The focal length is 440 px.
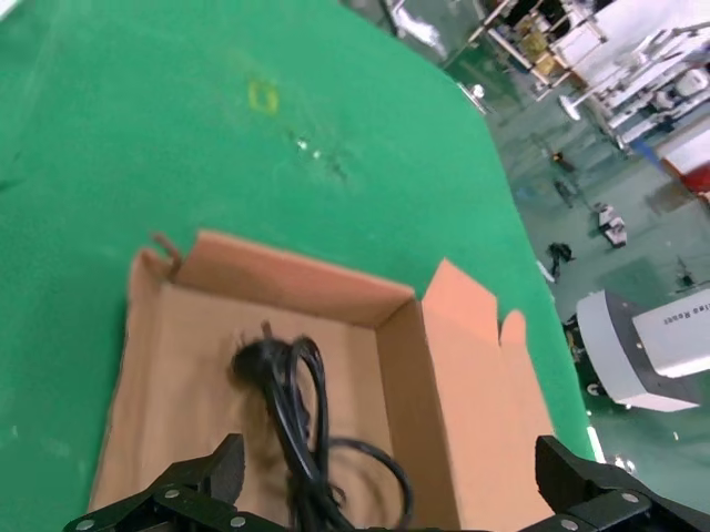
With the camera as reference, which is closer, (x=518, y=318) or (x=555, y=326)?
(x=518, y=318)

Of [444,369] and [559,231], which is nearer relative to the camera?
[444,369]

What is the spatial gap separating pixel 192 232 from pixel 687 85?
577.3 centimetres

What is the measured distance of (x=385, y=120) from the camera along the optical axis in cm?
56.4

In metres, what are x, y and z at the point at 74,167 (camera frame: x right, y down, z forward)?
(-0.186, -0.066, 0.283)

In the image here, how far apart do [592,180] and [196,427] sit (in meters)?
4.468

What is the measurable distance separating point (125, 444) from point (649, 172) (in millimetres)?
6531

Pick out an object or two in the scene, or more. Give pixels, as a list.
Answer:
- cord (295, 416)

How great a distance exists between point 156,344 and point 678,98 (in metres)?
5.836

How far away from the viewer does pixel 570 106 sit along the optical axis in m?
4.736

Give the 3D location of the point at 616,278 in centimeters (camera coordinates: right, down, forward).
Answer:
(188.7, 7.4, 314.4)

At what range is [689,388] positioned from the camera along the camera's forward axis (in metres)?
2.185

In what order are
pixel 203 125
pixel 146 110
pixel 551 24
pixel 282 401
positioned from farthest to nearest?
pixel 551 24 → pixel 203 125 → pixel 146 110 → pixel 282 401

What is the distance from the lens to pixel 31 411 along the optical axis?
21.1 centimetres

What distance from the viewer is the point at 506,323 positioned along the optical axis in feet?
1.588

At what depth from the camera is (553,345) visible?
540mm

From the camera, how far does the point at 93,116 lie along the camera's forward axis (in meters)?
0.309

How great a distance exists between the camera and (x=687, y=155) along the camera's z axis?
510.1 centimetres
